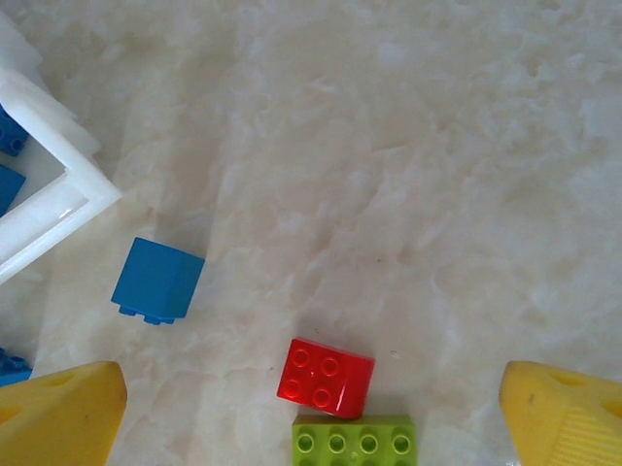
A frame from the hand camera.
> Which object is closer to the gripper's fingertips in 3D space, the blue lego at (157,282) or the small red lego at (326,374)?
the small red lego
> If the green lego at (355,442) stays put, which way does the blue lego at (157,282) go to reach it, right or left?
right
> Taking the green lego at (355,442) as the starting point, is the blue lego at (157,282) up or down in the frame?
up
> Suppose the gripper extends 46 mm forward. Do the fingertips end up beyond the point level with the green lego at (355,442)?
no
